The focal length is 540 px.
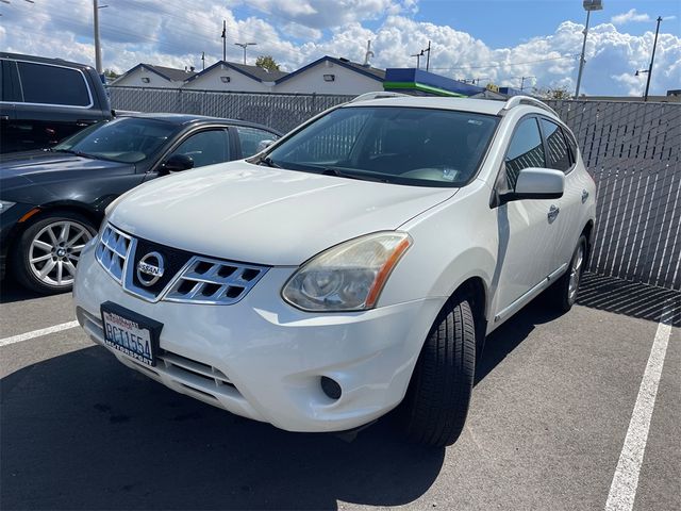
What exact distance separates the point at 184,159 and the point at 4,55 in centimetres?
370

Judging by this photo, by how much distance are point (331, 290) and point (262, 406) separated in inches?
20.1

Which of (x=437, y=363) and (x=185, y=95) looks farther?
(x=185, y=95)

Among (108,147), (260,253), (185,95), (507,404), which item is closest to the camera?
(260,253)

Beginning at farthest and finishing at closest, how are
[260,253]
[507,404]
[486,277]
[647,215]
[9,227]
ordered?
[647,215]
[9,227]
[507,404]
[486,277]
[260,253]

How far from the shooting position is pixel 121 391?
301 cm

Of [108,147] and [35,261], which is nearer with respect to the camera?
[35,261]

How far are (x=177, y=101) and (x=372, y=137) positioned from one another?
453 inches

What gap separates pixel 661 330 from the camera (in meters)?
4.84

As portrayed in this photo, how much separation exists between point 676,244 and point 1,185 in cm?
659

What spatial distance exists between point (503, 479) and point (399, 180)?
5.22ft

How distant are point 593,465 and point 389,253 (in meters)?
1.61

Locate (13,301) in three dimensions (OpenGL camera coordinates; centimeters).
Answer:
(-256, -36, -422)

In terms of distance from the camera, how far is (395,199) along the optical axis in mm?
2580

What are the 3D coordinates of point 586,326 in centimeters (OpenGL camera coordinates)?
(216, -62, -473)

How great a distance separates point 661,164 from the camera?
6039 mm

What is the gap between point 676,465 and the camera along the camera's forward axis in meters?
2.77

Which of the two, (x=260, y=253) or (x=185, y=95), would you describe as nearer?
(x=260, y=253)

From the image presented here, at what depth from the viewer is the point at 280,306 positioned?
202 centimetres

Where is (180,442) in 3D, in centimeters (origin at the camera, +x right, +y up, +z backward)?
(-78, -91, -261)

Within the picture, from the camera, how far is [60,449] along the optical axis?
248 cm

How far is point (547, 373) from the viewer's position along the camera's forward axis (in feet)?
12.1

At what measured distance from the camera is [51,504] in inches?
85.0
